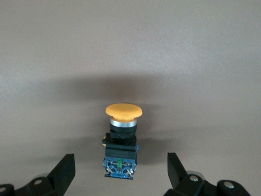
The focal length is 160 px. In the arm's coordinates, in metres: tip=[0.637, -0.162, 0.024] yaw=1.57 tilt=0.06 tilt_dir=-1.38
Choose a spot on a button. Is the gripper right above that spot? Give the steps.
Button: pixel (122, 134)
Where the gripper would land: (121, 153)
Offset right in the image ≈ 0.001 m
Offset up in the image ≈ 0.020 m
Image right, in the arm's axes = (cos(yaw), sin(yaw)) = (cos(1.57), sin(1.57)) = (0.001, 1.000)
Image up, in the arm's axes = (-sin(yaw), cos(yaw)) = (-1.000, 0.001)
Move = offset right * image right + offset up * image up = 0.001 * (0.001, 1.000) + 0.020 * (-1.000, 0.001) = (-0.020, 0.001) m
Target = tip + move = (0.637, -0.162) + (-0.020, 0.001) = (0.617, -0.161) m
Length of the move = sqrt((-0.020)^2 + 0.001^2) = 0.02002 m
Lined up (within 0.02 m)? 0.02002 >= 0.02, so no
